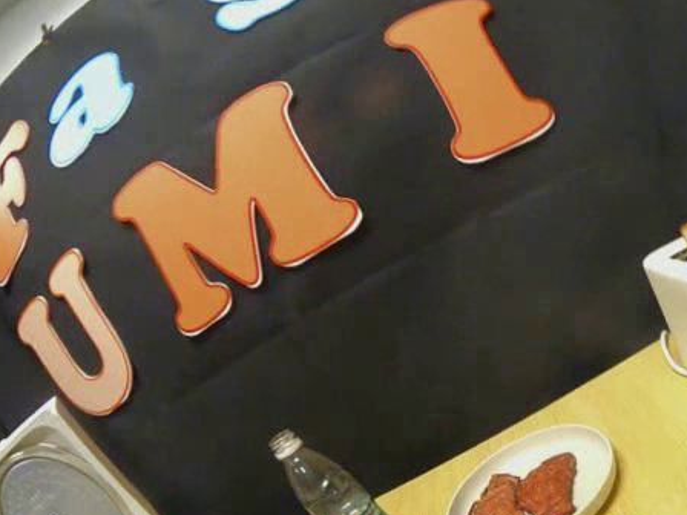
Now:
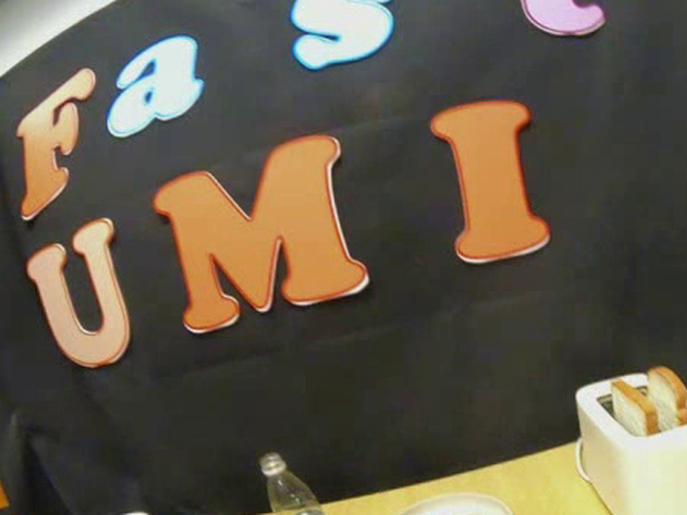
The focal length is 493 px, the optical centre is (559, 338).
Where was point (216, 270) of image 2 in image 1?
[195, 258]
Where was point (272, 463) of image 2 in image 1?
[284, 443]
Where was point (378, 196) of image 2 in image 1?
[347, 124]
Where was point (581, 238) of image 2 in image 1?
[590, 109]
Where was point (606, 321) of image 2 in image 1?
[648, 190]
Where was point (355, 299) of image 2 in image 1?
[352, 242]
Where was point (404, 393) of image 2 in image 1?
[441, 335]
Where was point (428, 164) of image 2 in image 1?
[393, 76]
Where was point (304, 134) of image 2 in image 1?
[249, 89]
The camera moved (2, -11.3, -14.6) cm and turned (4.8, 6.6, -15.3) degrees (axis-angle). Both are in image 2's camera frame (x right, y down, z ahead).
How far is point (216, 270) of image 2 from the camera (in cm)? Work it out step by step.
In image 1: (195, 258)
Lens distortion: too large to triangulate
Estimated depth ≈ 69.7 cm
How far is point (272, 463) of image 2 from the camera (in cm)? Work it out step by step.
In image 1: (284, 443)
Lens distortion: too large to triangulate
Estimated depth ≈ 50.4 cm
